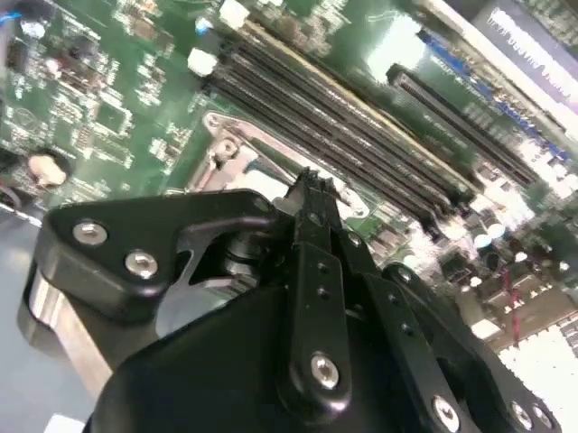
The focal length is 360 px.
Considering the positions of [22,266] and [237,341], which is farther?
[22,266]

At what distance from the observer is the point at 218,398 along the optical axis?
57mm

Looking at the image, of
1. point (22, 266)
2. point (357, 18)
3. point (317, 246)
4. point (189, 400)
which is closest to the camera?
point (189, 400)

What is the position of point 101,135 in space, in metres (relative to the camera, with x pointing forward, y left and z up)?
(0.190, 0.099, 0.042)

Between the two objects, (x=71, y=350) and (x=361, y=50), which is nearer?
(x=71, y=350)

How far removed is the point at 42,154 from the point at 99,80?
5.8 centimetres

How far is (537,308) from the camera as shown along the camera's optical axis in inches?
8.10

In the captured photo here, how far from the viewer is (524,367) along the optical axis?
19.9 centimetres

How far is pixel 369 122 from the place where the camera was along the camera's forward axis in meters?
0.171

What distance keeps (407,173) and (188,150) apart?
116mm

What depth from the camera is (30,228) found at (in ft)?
0.713

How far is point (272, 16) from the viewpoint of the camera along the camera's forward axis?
0.149 m

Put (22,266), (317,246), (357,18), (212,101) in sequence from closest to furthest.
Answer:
(317,246)
(357,18)
(212,101)
(22,266)

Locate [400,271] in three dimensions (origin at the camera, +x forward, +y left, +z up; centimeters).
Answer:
(11.7, -3.7, -1.9)

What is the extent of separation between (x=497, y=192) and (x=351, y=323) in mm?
145

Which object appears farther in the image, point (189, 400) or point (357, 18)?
point (357, 18)

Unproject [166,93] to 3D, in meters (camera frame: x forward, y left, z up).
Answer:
(0.173, 0.059, 0.059)

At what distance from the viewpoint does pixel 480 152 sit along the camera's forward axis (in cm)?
16.9

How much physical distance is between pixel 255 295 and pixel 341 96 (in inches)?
4.51

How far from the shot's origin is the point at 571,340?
18.5cm

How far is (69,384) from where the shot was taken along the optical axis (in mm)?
176

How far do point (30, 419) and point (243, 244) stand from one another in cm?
14.2
